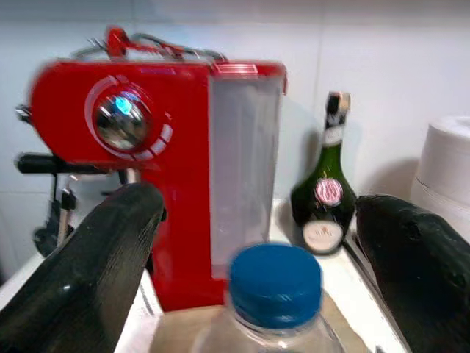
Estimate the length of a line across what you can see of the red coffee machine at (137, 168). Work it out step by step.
Actual size ≈ 21.3 cm
Edge pixels: (60, 159), (273, 184)
Apparent size = √((273 − 60)² + (184 − 159)²) = 214 px
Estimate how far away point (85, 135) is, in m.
0.264
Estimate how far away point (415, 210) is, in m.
0.076
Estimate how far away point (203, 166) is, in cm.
28.0
